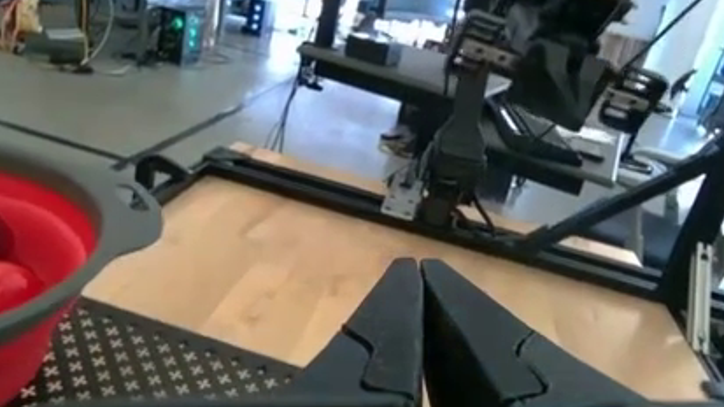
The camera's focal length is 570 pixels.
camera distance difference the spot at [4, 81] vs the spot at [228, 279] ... 3.103 metres
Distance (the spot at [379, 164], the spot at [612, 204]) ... 3.094 metres
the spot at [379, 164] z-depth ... 3.877 metres
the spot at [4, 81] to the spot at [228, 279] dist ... 3.939 metres
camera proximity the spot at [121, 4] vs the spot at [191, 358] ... the spot at [191, 358]
